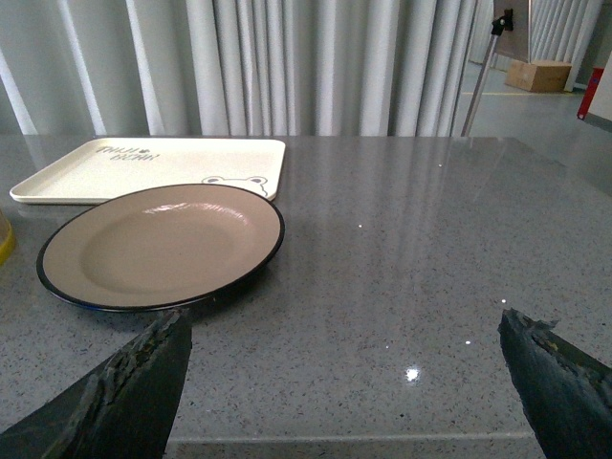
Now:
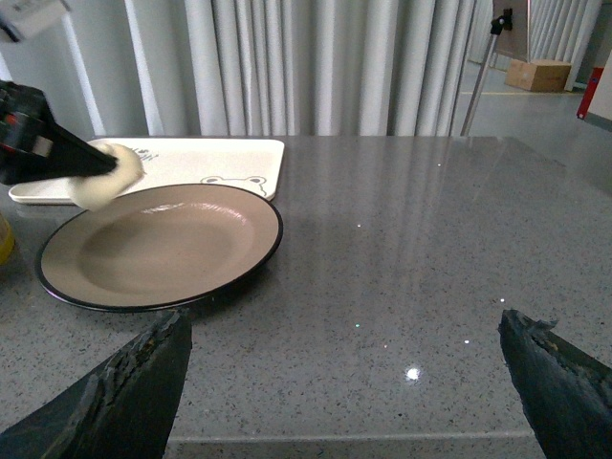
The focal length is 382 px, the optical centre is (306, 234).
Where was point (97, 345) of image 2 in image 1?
[98, 345]
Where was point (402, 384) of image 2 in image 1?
[403, 385]
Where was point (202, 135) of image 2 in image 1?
[203, 135]
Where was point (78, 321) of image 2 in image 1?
[80, 321]
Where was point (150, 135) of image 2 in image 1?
[151, 135]
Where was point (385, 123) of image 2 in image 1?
[386, 124]
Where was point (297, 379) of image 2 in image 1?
[299, 379]
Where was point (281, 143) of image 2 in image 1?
[282, 144]
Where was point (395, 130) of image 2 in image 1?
[396, 131]
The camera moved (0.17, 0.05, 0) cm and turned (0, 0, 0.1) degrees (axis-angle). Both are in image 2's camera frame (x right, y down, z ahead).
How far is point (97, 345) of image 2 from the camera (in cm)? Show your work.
Match in image 1: (98, 345)
Lens distortion: small
Corrected for the turn = (98, 345) rotated by (0, 0, -0.1) degrees = (98, 345)
Parallax in x = 98 - 97 = 1 px, too small to triangulate
Depth by eye ≈ 30.4 cm
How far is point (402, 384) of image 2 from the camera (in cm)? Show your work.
Match in image 1: (403, 385)
Lens distortion: small
Corrected for the turn = (403, 385) rotated by (0, 0, -0.1) degrees = (403, 385)
Parallax in x = 403 - 402 = 1 px, too small to triangulate
Depth by eye ≈ 27.2 cm
